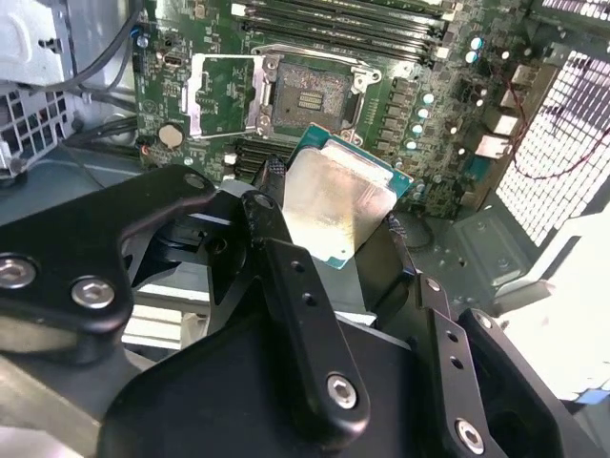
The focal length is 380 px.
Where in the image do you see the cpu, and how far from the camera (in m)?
(338, 205), 0.144 m

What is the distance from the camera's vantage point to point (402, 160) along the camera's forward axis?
1.106 feet

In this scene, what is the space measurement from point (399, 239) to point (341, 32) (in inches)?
8.02

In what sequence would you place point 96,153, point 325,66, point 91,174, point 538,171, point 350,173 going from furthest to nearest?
1. point 96,153
2. point 91,174
3. point 325,66
4. point 538,171
5. point 350,173

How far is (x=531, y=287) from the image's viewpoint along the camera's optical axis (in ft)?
0.792

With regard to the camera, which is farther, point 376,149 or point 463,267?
point 376,149

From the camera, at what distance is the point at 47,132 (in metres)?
0.302

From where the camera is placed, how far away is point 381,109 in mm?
312

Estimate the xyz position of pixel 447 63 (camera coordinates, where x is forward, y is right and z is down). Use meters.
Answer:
(0.290, 0.111, -0.126)

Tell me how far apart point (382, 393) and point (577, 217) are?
198mm

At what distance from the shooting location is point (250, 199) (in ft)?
0.361

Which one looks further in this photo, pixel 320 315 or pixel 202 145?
pixel 202 145

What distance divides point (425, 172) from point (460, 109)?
61 millimetres

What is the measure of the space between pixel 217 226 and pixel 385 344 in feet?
0.172

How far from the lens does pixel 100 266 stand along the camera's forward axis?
0.214 ft

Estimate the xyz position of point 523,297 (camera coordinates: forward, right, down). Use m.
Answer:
(0.240, 0.141, 0.045)

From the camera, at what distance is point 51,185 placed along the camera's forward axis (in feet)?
1.018

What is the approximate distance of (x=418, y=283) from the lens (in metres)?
0.115
